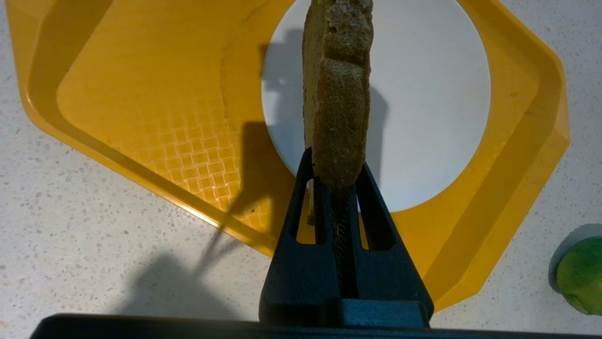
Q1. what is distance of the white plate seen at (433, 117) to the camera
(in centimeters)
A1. Approximately 27.2 cm

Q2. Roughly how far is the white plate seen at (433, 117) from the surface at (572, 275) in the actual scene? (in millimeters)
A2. Approximately 224 mm

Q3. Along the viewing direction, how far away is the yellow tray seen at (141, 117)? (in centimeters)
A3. Approximately 23.8 cm

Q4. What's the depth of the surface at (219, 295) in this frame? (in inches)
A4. Approximately 10.5 in

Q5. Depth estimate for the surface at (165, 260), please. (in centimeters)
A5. Approximately 25.5 cm

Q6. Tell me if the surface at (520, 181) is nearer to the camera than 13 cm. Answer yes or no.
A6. No

